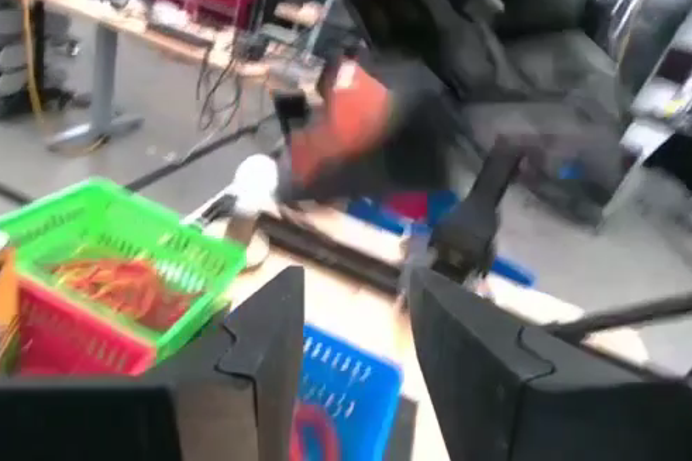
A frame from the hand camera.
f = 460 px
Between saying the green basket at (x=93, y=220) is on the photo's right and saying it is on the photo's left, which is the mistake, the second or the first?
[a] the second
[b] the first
b
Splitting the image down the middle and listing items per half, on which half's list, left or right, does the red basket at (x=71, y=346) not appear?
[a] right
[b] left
a
